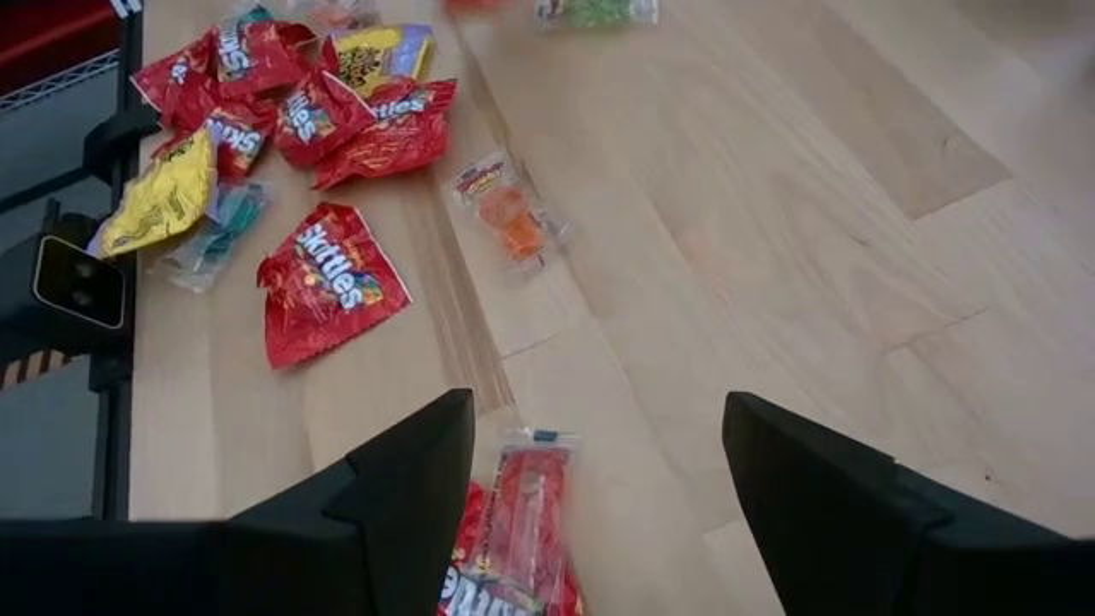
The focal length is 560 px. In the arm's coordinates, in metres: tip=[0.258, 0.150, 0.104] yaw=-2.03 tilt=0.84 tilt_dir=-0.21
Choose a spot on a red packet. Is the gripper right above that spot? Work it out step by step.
Red packet: pixel (334, 279)
Going straight down, the gripper lands at: (655, 488)
Error right in the picture ≈ -0.146 m
Error up in the picture ≈ 0.101 m
Picture right, in the arm's axes = (cos(yaw), sin(yaw)) = (cos(-2.03), sin(-2.03)) = (-0.443, -0.896)
Picture up, in the arm's axes = (-sin(yaw), cos(yaw)) = (0.896, -0.443)
Move = error right × picture right + error up × picture up = -0.146 × (-0.443, -0.896) + 0.101 × (0.896, -0.443) = (0.155, 0.086) m
Goal = tip + move = (0.258, 0.150) + (0.155, 0.086) = (0.413, 0.236) m
Length of the move = √(0.155² + 0.086²) = 0.177 m
Lined up (within 0.02 m)? 0.177 ≥ 0.02, so no
